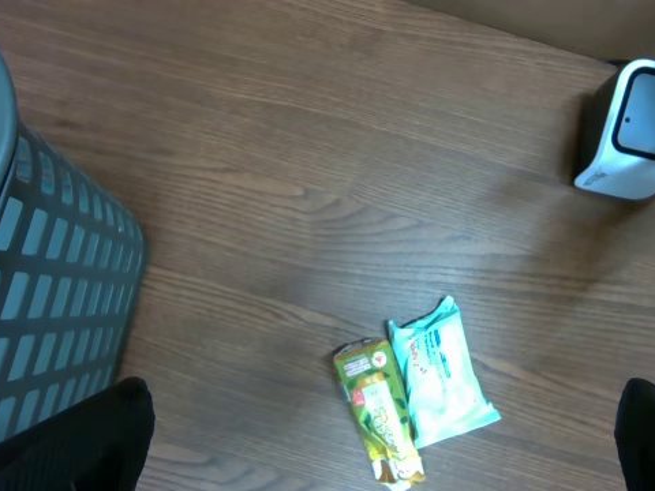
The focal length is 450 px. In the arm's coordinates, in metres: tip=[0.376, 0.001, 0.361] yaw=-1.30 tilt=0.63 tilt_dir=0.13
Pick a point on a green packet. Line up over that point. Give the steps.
Green packet: pixel (365, 359)
Going straight down, the gripper lands at: (337, 339)
Gap right in the picture: about 0.025 m
Gap up in the picture: about -0.016 m
Picture right, in the arm's axes = (cos(yaw), sin(yaw)) = (cos(-1.30), sin(-1.30)) = (0.267, -0.964)
Picture up, in the arm's axes = (-sin(yaw), cos(yaw)) = (0.964, 0.267)
Move = gap right * picture right + gap up * picture up = 0.025 * (0.267, -0.964) + (-0.016) * (0.964, 0.267) = (-0.009, -0.028) m
Target = tip + move = (0.376, 0.001) + (-0.009, -0.028) = (0.367, -0.027) m
Distance to move = sqrt((-0.009)^2 + (-0.028)^2) = 0.029 m
Lined up before the move (within 0.02 m)? 0.029 >= 0.02, so no
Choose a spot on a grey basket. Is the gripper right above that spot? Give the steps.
Grey basket: pixel (40, 237)
Going straight down, the gripper lands at: (337, 339)
Gap right in the picture: about -0.175 m
Gap up in the picture: about 0.063 m
Picture right, in the arm's axes = (cos(yaw), sin(yaw)) = (cos(-1.30), sin(-1.30)) = (0.267, -0.964)
Picture up, in the arm's axes = (-sin(yaw), cos(yaw)) = (0.964, 0.267)
Move = gap right * picture right + gap up * picture up = -0.175 * (0.267, -0.964) + 0.063 * (0.964, 0.267) = (0.014, 0.186) m
Target = tip + move = (0.376, 0.001) + (0.014, 0.186) = (0.390, 0.187) m
Distance to move = sqrt(0.014^2 + 0.186^2) = 0.187 m
Lined up (within 0.02 m)? 0.187 >= 0.02, so no
